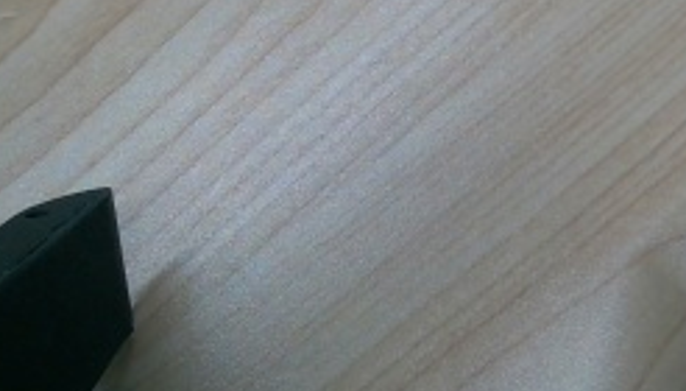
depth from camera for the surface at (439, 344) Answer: Roughly 9.2 centimeters.
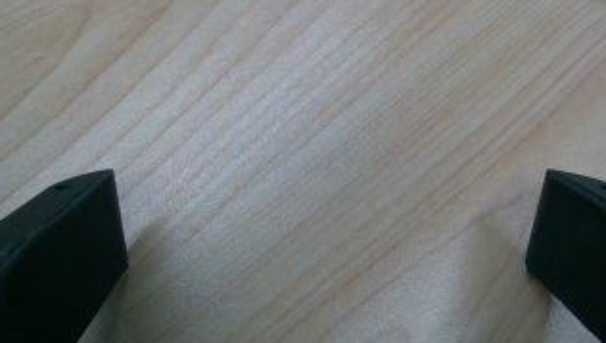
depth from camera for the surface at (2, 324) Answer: Roughly 5.2 centimeters.
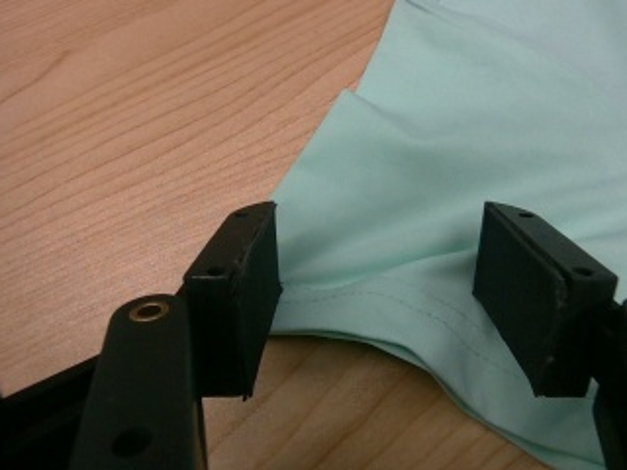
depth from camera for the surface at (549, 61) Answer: Roughly 13.1 centimeters.
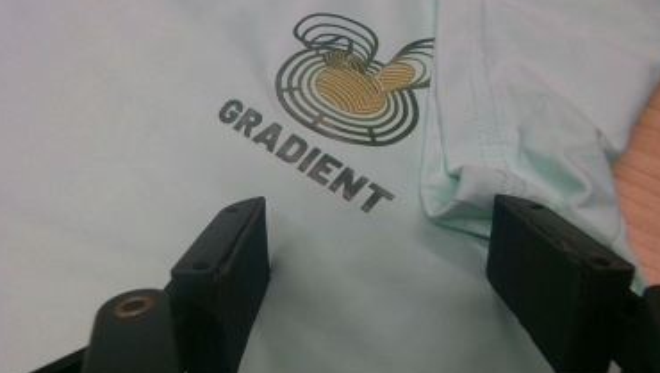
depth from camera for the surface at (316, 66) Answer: Roughly 14.9 centimeters.
